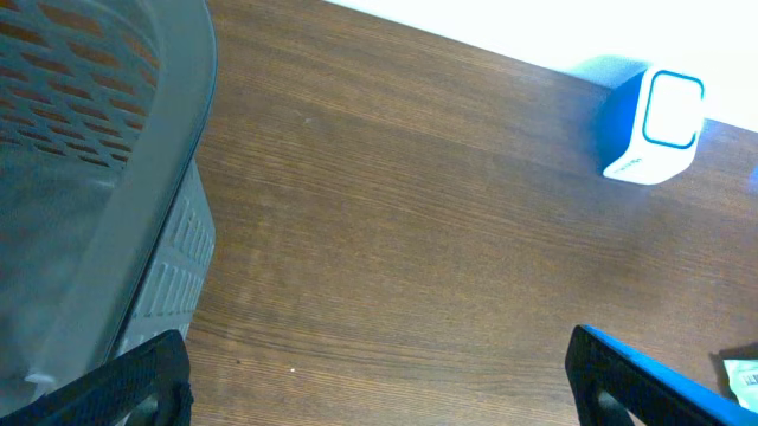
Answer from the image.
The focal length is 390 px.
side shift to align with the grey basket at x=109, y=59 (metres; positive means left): +0.146
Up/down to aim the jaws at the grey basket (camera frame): up
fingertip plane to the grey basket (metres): 0.149
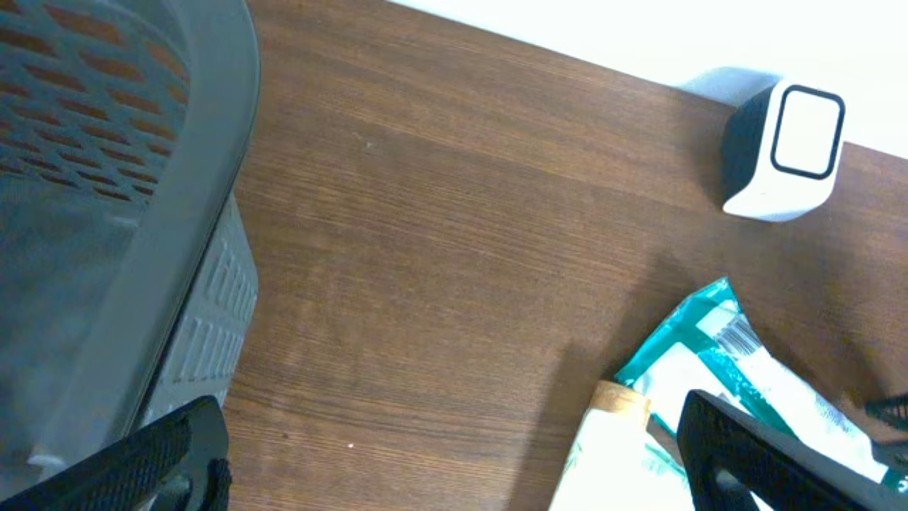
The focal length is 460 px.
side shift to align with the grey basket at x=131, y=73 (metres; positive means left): +0.145
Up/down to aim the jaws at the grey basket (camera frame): up
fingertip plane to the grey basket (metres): 0.148
